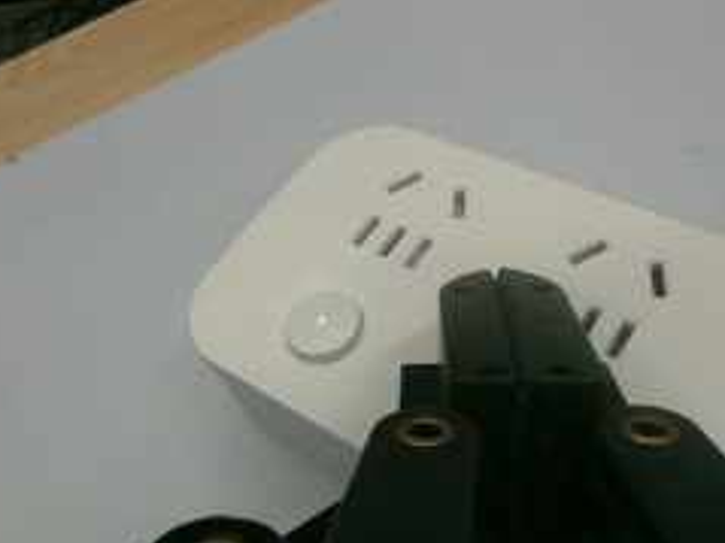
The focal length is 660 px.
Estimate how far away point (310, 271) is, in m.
0.137
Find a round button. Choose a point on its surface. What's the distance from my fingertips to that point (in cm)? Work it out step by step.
Where the fingertips would meet: pixel (508, 373), depth ≈ 11.2 cm
Round button: pixel (326, 320), depth ≈ 12.8 cm
Forward = object depth − fingertip depth = 12.8 − 11.2 = 1.6 cm
Right of the fingertips ≈ -3.4 cm
Down from the fingertips ≈ -1.0 cm
Distance = √(forward² + right² + down²) = √(1.6² + (-3.4)² + (-1.0)²) = 3.9 cm
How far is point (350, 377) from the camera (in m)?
0.122
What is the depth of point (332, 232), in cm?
14.1
